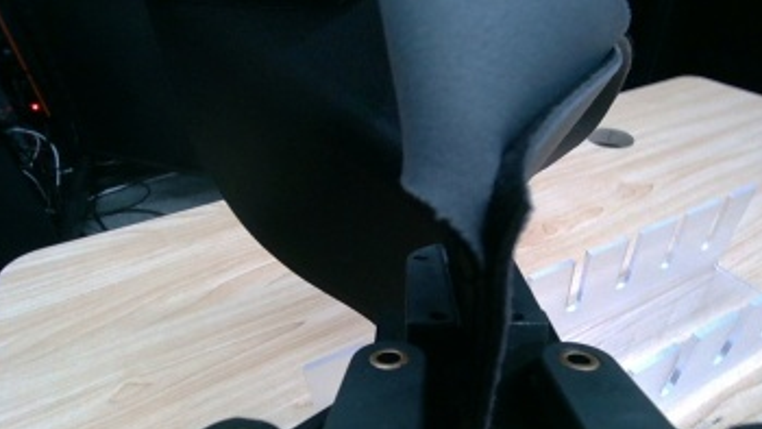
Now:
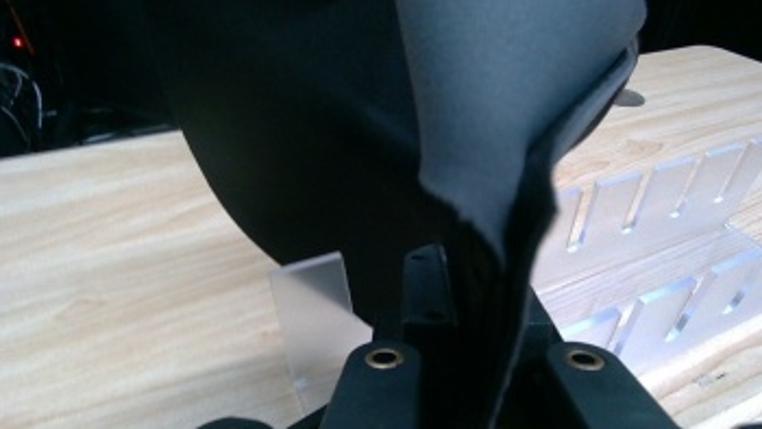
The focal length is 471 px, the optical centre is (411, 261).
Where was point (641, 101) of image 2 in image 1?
[630, 141]
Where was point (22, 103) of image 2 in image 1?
[41, 163]
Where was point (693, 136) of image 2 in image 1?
[681, 174]
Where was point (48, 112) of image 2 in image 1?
[65, 169]
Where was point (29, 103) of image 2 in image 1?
[47, 163]
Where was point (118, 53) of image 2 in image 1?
[129, 110]
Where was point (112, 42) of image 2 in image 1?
[123, 100]
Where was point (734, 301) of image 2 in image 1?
[723, 350]
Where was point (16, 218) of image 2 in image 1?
[63, 305]
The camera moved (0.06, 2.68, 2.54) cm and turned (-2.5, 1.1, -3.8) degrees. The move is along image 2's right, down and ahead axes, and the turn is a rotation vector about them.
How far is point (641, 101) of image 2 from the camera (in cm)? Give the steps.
In image 1: (630, 141)
Lens distortion: small
Without the rotation = (630, 141) rotated by (2.5, -1.1, 3.8) degrees = (630, 135)
Parallax in y = 135 - 101 = 34 px
Pixels from centre = 135 - 261 = -126 px
Depth = (focal length * move down - pixels from centre * move ahead) / parallax = (471 * 2.68 - (-126) * 2.54) / 34 = (1262.28 - (-320.04)) / 34 = 1582.32 / 34 = 46.5 cm
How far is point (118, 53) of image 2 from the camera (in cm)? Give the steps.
In image 1: (129, 110)
Lens distortion: small
Without the rotation = (129, 110) rotated by (2.5, -1.1, 3.8) degrees = (124, 66)
Parallax in y = 66 - 53 = 13 px
Pixels from centre = 66 - 261 = -195 px
Depth = (focal length * move down - pixels from centre * move ahead) / parallax = (471 * 2.68 - (-195) * 2.54) / 13 = (1262.28 - (-495.3)) / 13 = 1757.58 / 13 = 135.2 cm
